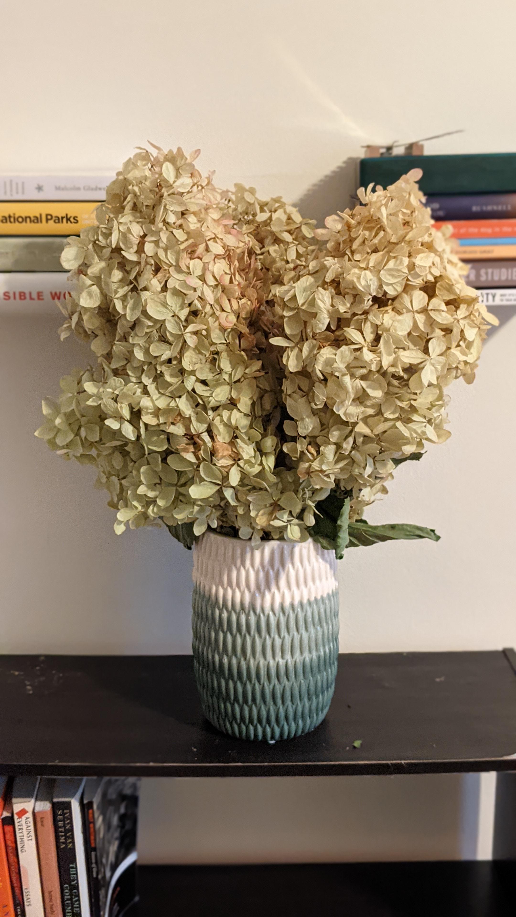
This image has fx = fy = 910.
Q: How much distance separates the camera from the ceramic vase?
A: 77.4 cm.
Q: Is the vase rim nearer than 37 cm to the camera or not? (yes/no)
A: No.
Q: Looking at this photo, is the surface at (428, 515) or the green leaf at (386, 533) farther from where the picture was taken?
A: The surface at (428, 515).
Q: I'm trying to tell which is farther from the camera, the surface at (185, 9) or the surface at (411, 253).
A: The surface at (185, 9).
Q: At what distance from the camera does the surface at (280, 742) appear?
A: 81.1 cm.
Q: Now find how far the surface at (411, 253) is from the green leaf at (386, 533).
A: 24.7 cm.
